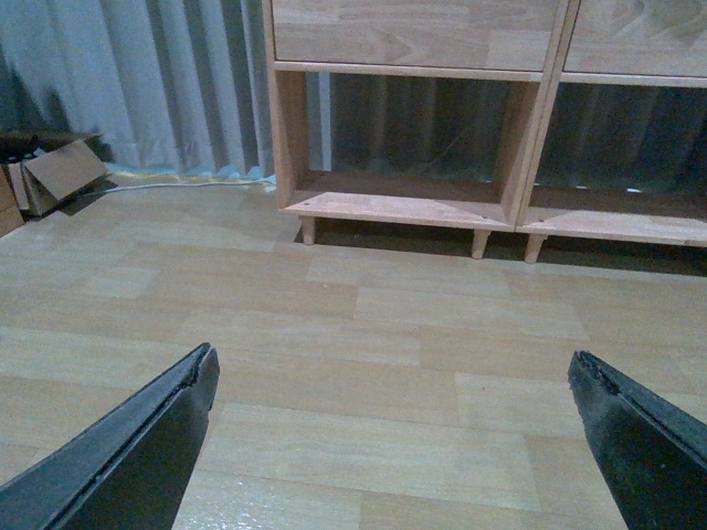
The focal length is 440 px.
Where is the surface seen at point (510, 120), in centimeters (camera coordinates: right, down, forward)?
(41.4, -39.5, 115.1)

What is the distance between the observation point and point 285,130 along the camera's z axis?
108.9cm

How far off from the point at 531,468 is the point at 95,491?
0.717 m

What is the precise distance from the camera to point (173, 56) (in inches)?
50.48

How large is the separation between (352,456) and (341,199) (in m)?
0.713

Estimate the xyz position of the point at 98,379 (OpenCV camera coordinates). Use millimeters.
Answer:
(-452, 192, 777)

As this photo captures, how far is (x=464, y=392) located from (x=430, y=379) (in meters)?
0.064

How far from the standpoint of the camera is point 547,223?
1.119 meters

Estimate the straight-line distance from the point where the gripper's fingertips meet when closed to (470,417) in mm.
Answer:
693

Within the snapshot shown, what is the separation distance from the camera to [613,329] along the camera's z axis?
0.913 metres

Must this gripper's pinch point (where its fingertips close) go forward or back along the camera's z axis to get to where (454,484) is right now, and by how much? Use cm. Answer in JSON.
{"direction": "forward", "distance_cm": 53.2}

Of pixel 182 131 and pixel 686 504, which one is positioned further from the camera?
pixel 182 131

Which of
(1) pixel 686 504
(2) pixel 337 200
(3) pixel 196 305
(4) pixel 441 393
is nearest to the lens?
(1) pixel 686 504

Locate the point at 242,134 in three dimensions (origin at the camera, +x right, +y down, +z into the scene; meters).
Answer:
(-0.354, -0.439, 1.406)

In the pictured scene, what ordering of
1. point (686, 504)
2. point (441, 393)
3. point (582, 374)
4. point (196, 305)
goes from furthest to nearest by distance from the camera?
point (196, 305) > point (441, 393) > point (582, 374) > point (686, 504)

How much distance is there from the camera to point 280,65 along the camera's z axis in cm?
100.1

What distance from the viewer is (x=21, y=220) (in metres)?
1.279

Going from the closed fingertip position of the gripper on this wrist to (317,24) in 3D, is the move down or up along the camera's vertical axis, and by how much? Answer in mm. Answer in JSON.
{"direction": "up", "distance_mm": 544}

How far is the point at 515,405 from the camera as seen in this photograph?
2.476ft

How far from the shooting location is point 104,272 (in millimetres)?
1063

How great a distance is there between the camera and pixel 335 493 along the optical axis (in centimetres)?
62.1

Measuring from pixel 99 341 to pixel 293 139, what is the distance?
0.667m

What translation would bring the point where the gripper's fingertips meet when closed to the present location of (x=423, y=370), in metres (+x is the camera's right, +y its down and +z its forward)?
(0.122, 0.163, 0.717)

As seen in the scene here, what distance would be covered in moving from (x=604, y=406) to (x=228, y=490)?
2.106ft

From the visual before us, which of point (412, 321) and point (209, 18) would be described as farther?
point (209, 18)

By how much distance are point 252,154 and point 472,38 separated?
0.808 metres

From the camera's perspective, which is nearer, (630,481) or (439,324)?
(630,481)
